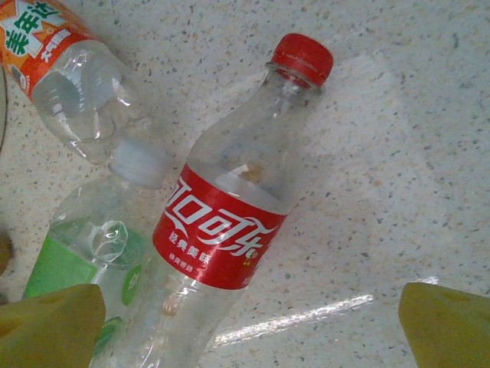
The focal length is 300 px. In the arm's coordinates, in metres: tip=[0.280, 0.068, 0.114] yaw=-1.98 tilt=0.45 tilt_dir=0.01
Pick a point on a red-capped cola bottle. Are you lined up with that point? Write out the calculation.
Red-capped cola bottle: at (232, 199)
Where the gripper would land: (274, 247)
Gap right in the picture ≈ -0.016 m
Gap up in the picture ≈ 0.027 m
Picture right, in the arm's axes = (cos(yaw), sin(yaw)) = (cos(-1.98), sin(-1.98)) = (-0.398, -0.917)
Picture up, in the arm's axes = (-sin(yaw), cos(yaw)) = (0.917, -0.398)
Move = gap right × picture right + gap up × picture up = -0.016 × (-0.398, -0.917) + 0.027 × (0.917, -0.398) = (0.031, 0.004) m
New position = tip + move = (0.280, 0.068) + (0.031, 0.004) = (0.311, 0.072) m
Distance to move = √(0.031² + 0.004²) = 0.031 m
Lined up (within 0.02 m)? 0.031 ≥ 0.02, so no
